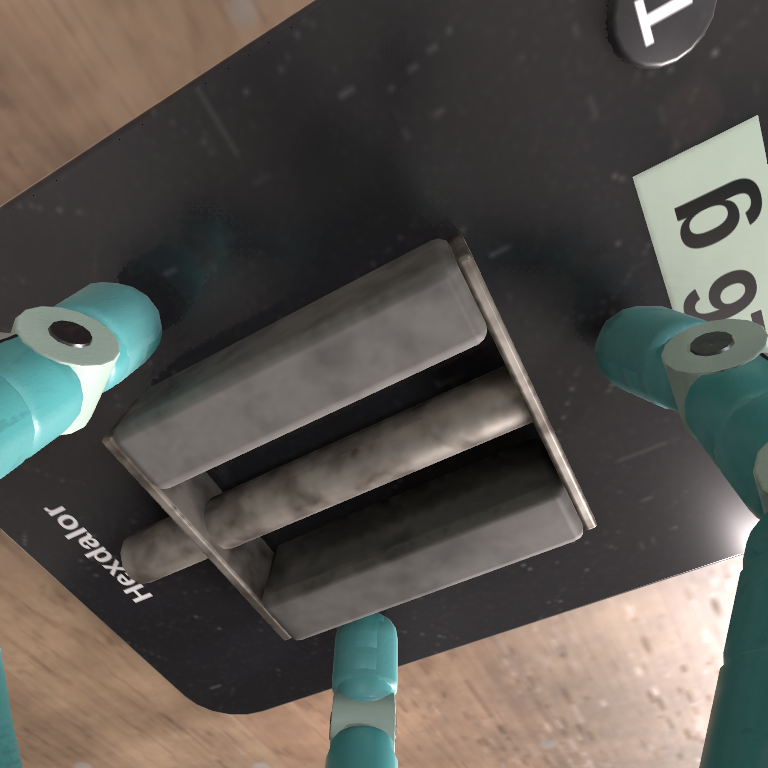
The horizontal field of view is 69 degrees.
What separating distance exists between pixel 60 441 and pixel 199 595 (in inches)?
2.43

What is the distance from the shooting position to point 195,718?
0.228 m

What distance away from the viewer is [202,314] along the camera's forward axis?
12.6cm

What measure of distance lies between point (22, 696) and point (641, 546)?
0.784 feet

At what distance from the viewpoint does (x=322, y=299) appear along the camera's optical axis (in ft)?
0.391

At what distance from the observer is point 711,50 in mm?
101

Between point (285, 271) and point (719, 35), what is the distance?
0.303ft

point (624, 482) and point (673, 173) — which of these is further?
point (624, 482)

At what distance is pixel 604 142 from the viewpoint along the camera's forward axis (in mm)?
108

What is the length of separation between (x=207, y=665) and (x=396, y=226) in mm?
155

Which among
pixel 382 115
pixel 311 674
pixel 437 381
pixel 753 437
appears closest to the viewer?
pixel 753 437

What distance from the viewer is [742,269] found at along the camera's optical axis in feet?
0.392

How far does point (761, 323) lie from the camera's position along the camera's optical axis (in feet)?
0.410

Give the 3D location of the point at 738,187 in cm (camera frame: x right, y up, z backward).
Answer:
(7.1, 3.9, -11.2)

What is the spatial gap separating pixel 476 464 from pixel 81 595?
0.126m

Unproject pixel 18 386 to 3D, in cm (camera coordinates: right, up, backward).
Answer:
(-5.2, 0.0, -7.9)

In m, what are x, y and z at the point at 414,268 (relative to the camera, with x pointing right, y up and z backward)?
(0.006, 0.022, -0.104)

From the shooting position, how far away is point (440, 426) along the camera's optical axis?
0.393ft

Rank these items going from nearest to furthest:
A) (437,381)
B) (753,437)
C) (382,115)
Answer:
(753,437)
(382,115)
(437,381)

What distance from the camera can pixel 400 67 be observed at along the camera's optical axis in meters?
0.103

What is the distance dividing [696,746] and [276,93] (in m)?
0.285

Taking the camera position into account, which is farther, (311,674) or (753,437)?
(311,674)

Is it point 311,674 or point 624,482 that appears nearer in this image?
point 624,482
